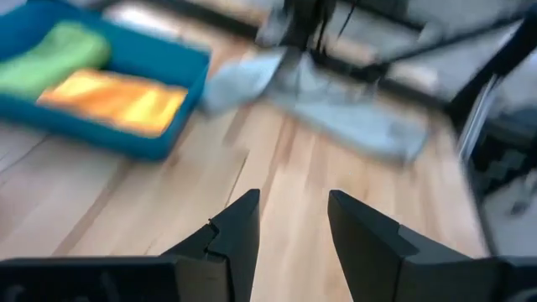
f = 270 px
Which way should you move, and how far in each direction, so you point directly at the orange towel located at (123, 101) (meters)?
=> left by 0.198 m, then up by 0.001 m
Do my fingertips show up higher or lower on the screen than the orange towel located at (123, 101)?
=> lower
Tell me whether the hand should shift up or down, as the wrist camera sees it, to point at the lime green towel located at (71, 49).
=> up
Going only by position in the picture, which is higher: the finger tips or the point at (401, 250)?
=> the finger tips
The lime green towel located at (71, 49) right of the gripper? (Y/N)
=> N
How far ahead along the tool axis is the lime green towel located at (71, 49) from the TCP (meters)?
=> 0.292 m
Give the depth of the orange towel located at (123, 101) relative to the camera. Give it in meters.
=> 0.343 m
